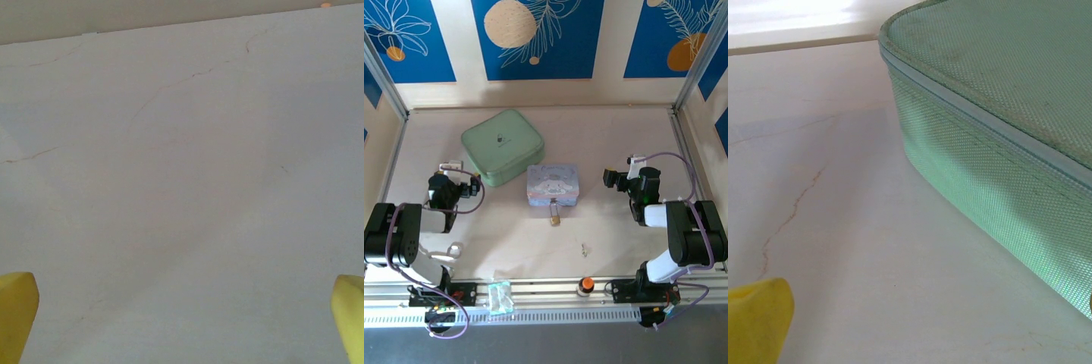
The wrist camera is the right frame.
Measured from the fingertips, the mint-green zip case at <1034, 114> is 0.074 m away.
